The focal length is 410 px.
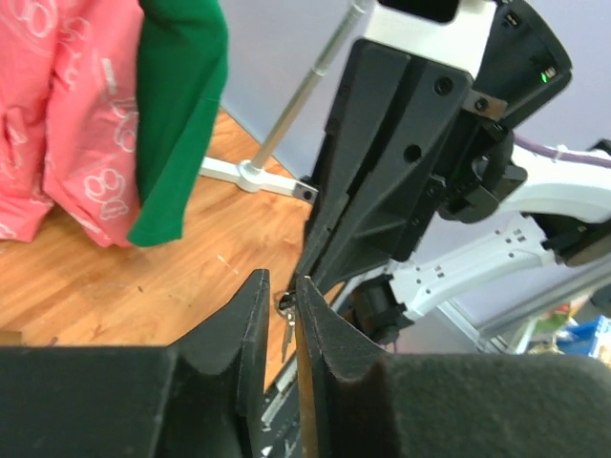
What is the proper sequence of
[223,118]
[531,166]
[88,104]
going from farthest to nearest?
[223,118] > [531,166] > [88,104]

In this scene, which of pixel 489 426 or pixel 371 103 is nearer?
pixel 489 426

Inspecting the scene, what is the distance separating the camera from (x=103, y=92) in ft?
1.107

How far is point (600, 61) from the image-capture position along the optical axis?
61.5 cm

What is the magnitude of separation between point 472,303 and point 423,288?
1.227 feet

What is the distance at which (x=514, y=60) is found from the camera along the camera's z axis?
246mm

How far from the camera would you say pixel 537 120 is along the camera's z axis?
2.236ft

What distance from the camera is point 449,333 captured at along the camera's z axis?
84.9 cm

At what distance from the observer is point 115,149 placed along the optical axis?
0.402 meters

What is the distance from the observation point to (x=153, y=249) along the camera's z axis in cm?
58.2

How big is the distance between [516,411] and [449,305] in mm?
914

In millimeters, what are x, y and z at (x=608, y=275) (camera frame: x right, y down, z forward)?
(512, 79, 718)

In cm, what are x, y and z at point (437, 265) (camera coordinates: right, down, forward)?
(17.9, 5.0, 57.0)

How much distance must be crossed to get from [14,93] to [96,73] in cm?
8.6

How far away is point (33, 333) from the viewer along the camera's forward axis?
43.5cm

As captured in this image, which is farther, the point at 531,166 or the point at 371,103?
the point at 531,166

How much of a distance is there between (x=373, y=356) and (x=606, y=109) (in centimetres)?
73.7

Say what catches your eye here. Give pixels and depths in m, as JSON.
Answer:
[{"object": "pink garment", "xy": [34, 114], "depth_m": 0.362}]
